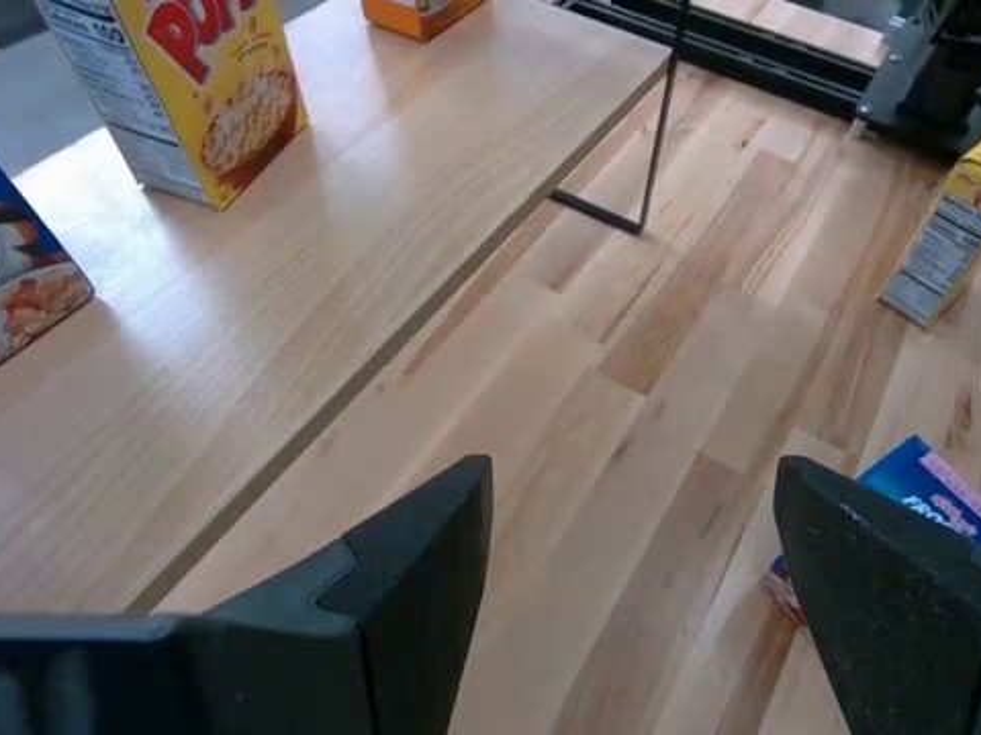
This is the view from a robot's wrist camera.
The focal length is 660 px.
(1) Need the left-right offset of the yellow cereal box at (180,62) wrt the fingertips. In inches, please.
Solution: left: 6.3
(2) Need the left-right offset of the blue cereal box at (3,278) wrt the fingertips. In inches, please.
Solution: left: 8.2
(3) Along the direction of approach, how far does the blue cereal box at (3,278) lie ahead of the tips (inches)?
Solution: 4.8
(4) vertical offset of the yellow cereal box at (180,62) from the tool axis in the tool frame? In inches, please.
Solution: up: 3.2
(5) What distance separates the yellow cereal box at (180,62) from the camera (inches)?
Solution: 9.5
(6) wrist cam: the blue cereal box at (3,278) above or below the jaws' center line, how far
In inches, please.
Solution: up: 0.4
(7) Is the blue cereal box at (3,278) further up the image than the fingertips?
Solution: yes
